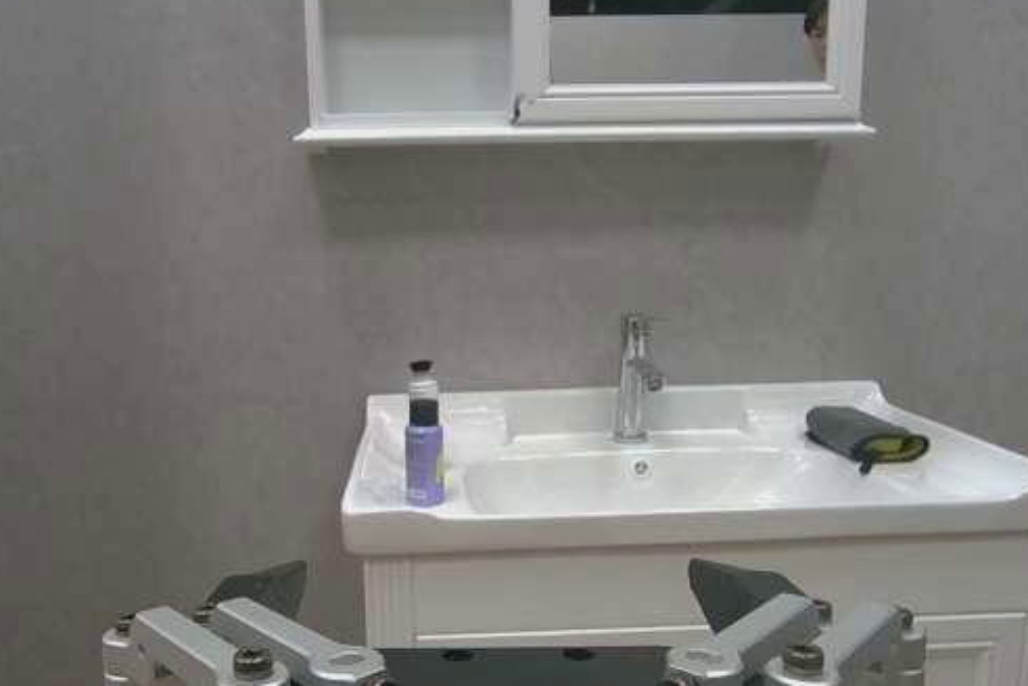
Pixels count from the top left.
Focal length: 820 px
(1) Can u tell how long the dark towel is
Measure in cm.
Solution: 15.0
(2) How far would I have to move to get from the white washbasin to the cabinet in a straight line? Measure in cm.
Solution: 76.4
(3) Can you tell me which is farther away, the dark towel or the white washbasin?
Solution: dark towel
